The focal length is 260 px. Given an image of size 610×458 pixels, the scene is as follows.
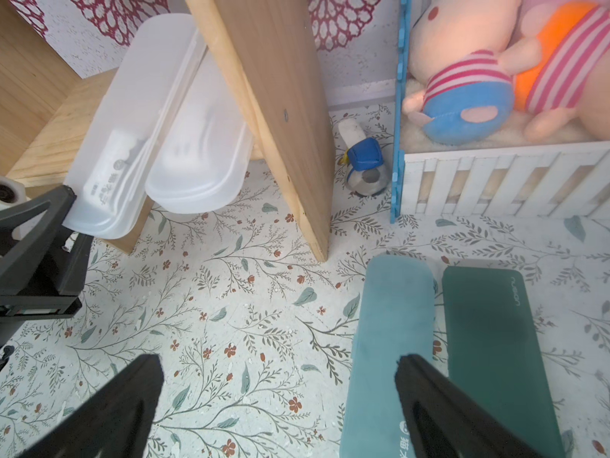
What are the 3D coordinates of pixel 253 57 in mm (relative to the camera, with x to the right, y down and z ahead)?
(-32, -97, 152)

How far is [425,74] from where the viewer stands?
1.097 feet

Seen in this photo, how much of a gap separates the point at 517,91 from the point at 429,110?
86mm

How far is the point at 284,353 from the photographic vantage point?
322 mm

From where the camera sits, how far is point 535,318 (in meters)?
0.29

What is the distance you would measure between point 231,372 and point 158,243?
0.27 metres

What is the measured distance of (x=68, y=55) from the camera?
0.52m

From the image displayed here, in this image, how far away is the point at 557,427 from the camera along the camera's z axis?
9.30 inches

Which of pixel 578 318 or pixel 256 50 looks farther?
pixel 578 318

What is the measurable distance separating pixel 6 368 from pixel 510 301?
773 millimetres

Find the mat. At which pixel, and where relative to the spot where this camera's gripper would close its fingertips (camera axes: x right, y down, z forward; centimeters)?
[233, 317], offset (-9.4, 6.9, 26.4)

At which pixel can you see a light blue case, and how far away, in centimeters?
(391, 309), 31.5 centimeters

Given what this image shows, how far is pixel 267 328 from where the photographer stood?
1.118ft

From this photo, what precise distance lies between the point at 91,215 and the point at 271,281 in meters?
0.23

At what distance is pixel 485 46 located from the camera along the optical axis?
29.0 centimetres

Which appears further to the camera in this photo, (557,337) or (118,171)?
(557,337)

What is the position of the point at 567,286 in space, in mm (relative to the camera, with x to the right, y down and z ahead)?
(266, 55, 293)

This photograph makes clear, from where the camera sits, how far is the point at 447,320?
0.29m

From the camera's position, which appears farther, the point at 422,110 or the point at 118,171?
the point at 422,110
